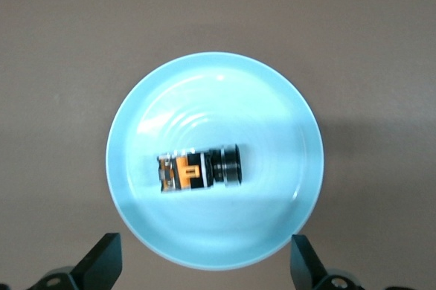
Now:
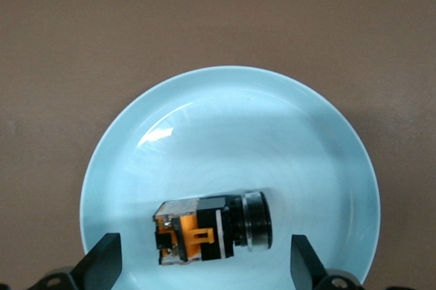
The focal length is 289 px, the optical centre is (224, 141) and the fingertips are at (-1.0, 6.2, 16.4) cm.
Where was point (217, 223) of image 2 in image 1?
[201, 162]
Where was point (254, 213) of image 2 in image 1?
[228, 158]
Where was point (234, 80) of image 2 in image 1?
[218, 63]
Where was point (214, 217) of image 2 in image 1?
[199, 158]
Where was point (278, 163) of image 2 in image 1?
[252, 126]
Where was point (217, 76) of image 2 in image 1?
[206, 59]
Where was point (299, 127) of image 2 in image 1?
[267, 99]
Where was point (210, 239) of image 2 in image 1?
[197, 173]
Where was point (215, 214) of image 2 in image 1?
[200, 156]
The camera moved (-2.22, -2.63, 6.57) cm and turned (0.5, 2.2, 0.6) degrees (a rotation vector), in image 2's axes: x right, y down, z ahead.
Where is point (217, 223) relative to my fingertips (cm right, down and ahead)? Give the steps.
Same point in image 1: (201, 162)
Lens distortion: small
Without the rotation = (201, 162) rotated by (-0.5, -2.2, -0.6) degrees = (190, 165)
Disparity in y = 165 − 223 = -58 px
Pixels from centre = 165 − 141 = 24 px
Depth = (focal length × move down − pixels from centre × move ahead) / disparity = (289 × (-2.63) − 24 × 6.57) / (-58) = (-760.07 − 157.68) / (-58) = -917.75 / (-58) = 15.8 cm
Right of the camera = (x − centre x) × depth / focal length = (217 − 224) × 15.8 / 289 = -0.4 cm
Down from the camera = (y − centre y) × depth / focal length = (223 − 141) × 15.8 / 289 = 4.5 cm
From the fingertips = (right, down, depth) − fingertips = (-0.4, 4.5, 15.8) − (-1.0, 6.2, 16.4) = (0.6, -1.7, -0.6) cm
Between the fingers? maybe
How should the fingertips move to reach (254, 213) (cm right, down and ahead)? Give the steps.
Same point in image 1: (228, 158)
Lens distortion: small
Without the rotation = (228, 158) rotated by (-0.5, -2.2, -0.6) degrees = (217, 161)
Disparity in y = 161 − 213 = -52 px
Pixels from centre = 161 − 141 = 20 px
Depth = (focal length × move down − pixels from centre × move ahead) / disparity = (289 × (-2.63) − 20 × 6.57) / (-52) = (-760.07 − 131.4) / (-52) = -891.47 / (-52) = 17.1 cm
Right of the camera = (x − centre x) × depth / focal length = (254 − 224) × 17.1 / 289 = 1.8 cm
Down from the camera = (y − centre y) × depth / focal length = (213 − 141) × 17.1 / 289 = 4.3 cm
From the fingertips = (right, down, depth) − fingertips = (1.8, 4.3, 17.1) − (-1.0, 6.2, 16.4) = (2.8, -1.9, 0.7) cm
Between the fingers? no
